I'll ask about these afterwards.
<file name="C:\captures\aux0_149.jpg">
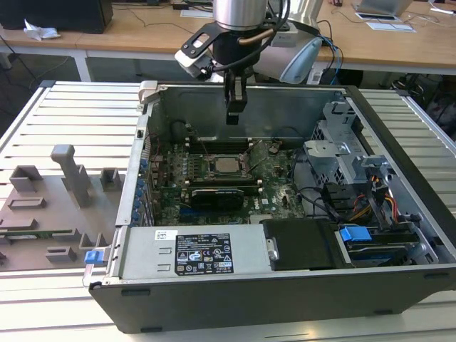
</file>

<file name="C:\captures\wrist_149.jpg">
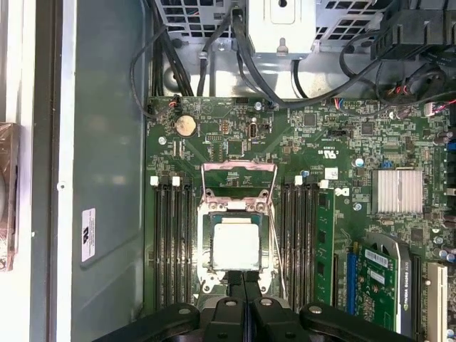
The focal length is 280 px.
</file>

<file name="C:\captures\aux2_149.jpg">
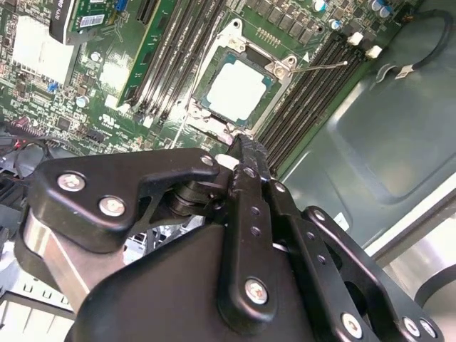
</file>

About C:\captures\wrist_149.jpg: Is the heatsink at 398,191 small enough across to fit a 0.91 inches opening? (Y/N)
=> N
